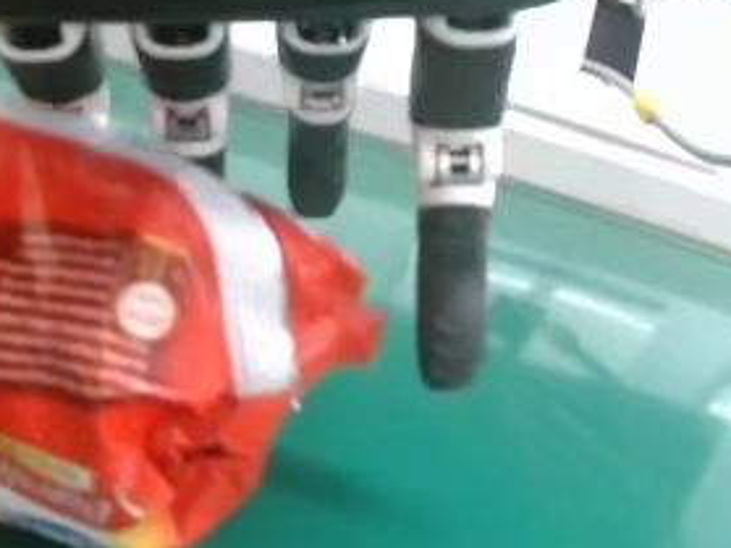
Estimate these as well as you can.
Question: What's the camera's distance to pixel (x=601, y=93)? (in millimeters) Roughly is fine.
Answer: 386 mm.

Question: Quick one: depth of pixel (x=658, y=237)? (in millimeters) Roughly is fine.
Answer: 372 mm.

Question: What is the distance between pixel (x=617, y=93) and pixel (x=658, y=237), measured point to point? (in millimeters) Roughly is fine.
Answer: 60 mm.

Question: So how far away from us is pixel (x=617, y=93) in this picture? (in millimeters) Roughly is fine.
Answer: 386 mm.

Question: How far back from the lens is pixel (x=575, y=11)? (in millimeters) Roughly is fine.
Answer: 403 mm.

